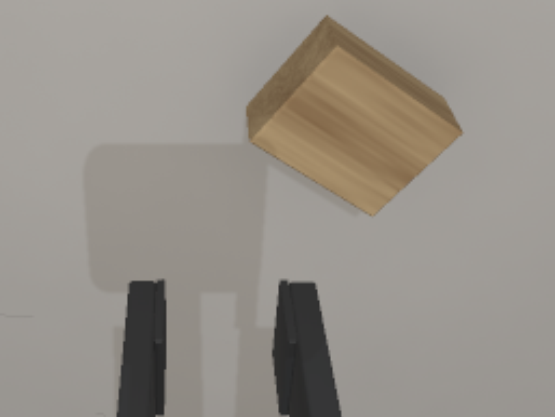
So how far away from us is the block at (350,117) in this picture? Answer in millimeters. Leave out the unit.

205

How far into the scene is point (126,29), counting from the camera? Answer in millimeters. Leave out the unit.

204

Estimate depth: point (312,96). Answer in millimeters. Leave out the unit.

199

